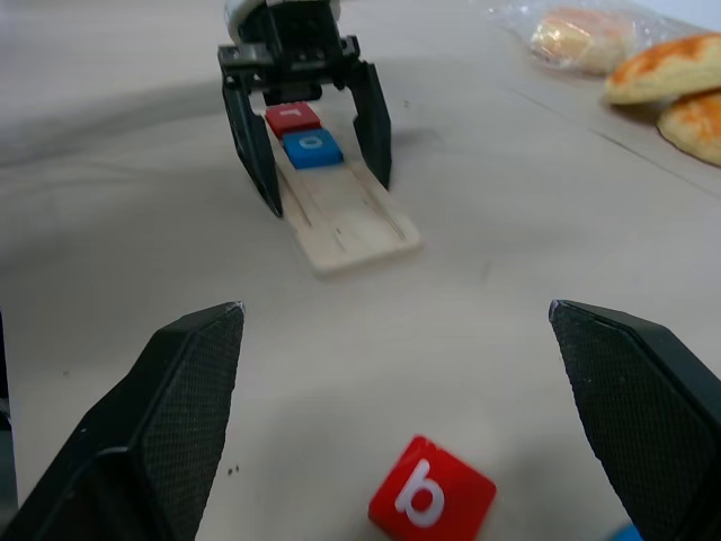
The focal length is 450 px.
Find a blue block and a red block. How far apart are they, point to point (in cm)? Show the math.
Blue block: at (309, 149), depth ~ 27.6 cm
Red block: at (432, 498), depth ~ 14.1 cm
Gap in the image plane ~ 15.7 cm
Depth gap = 27.6 - 14.1 = 13.5 cm
Total distance = sqrt(gap in the image plane**2 + depth gap**2) = sqrt(15.7**2 + 13.5**2) = 20.7 cm
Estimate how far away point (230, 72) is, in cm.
22.2
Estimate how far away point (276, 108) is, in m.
0.307
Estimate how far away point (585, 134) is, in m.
0.327
